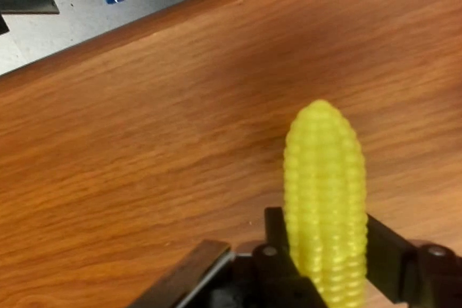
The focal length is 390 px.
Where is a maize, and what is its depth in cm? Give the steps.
Location: (323, 171)
Opposite edges: (283, 208), (365, 208)
Size in the image = 365 - 283 = 82 px
Real size ≈ 3.0 cm
Distance from the camera = focal length · real size / size in the image = 390 · 3.0 / 82 = 14.3 cm
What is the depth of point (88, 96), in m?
0.180
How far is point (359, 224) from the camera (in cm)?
14.2
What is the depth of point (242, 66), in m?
0.173
